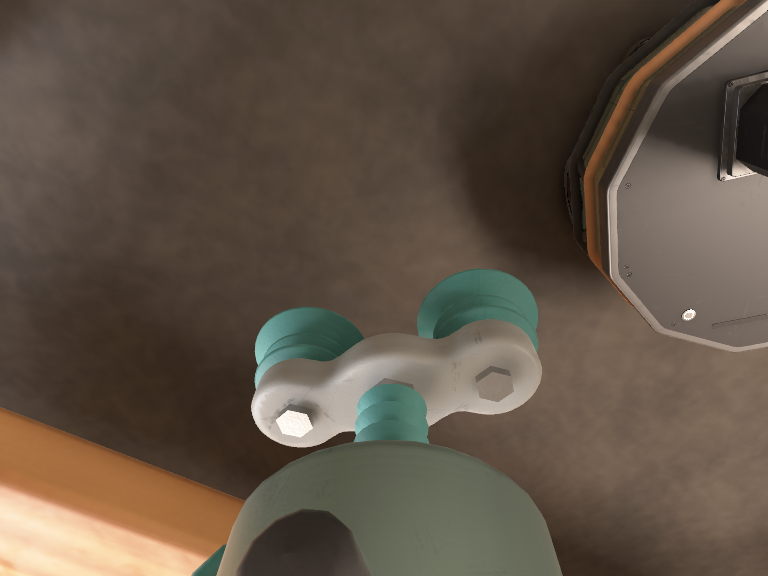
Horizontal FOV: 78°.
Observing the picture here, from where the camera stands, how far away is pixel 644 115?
2.086ft

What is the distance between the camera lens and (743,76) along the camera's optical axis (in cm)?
60.5

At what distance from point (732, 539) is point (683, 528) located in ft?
0.56

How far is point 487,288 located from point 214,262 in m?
1.00

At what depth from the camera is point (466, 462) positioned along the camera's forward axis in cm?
6.5

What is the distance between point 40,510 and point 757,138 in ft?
2.66

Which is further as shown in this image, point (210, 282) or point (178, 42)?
point (210, 282)

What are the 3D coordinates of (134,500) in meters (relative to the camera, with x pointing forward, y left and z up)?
(0.316, 0.167, -0.143)

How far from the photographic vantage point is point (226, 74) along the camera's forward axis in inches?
33.66

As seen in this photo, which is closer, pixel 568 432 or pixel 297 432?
pixel 297 432

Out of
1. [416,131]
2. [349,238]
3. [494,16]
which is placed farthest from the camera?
[349,238]

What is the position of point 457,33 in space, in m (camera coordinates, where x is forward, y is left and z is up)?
(0.815, -0.127, 0.441)

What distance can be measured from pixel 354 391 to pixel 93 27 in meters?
1.00

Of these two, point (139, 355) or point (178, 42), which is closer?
point (178, 42)

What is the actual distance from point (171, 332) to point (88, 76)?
0.56m

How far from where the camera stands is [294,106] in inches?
34.58

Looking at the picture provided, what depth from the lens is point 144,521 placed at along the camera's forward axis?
12.20 inches

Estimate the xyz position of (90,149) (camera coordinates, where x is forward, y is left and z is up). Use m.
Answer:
(0.926, 0.578, 0.273)

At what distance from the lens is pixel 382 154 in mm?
916

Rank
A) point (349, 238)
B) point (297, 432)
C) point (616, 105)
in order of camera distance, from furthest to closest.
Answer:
point (349, 238), point (616, 105), point (297, 432)

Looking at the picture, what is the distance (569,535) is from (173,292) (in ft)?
4.44

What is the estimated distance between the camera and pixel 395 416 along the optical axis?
98 millimetres

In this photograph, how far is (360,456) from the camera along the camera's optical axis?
0.06 metres
